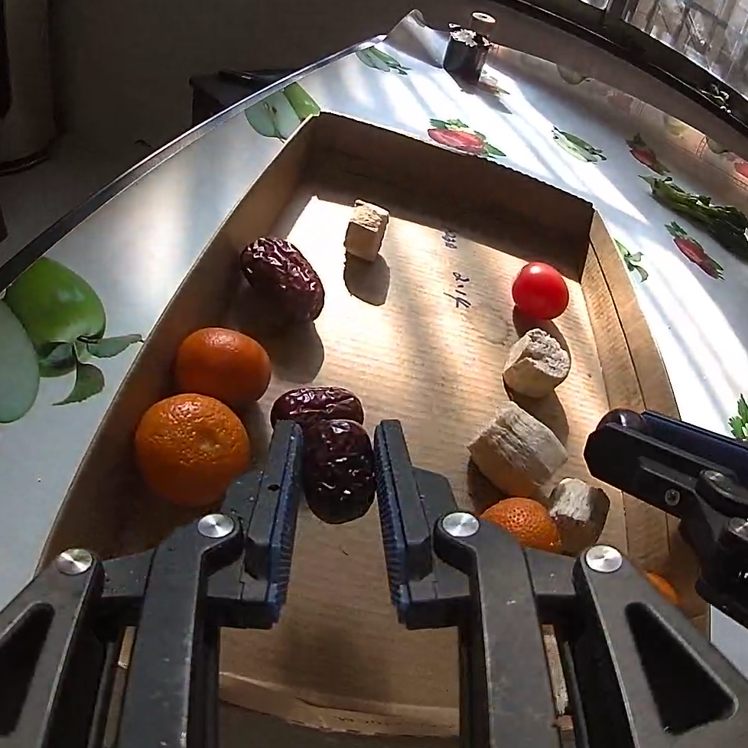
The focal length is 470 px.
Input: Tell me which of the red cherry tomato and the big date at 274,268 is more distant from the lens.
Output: the red cherry tomato
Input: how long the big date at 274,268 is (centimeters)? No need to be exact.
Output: 4 centimeters
